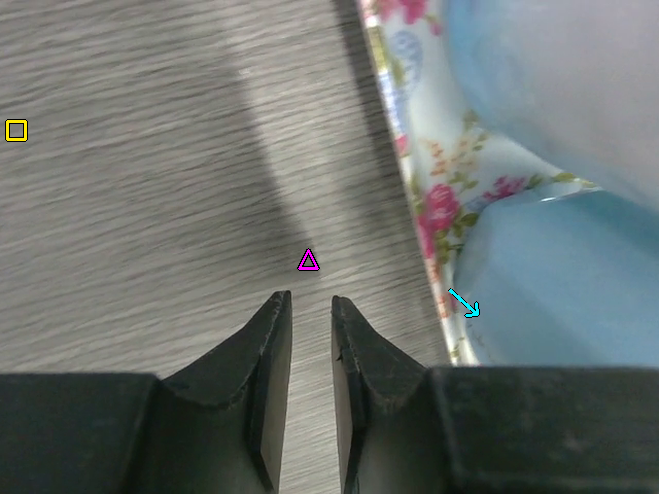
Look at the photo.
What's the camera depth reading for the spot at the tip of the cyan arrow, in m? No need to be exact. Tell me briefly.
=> 0.14 m, roughly.
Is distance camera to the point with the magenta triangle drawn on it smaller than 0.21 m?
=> yes
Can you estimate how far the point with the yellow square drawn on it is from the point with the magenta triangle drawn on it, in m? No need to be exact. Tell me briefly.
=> It's about 0.10 m.
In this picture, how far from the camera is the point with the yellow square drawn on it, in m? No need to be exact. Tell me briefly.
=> The depth is 0.12 m.
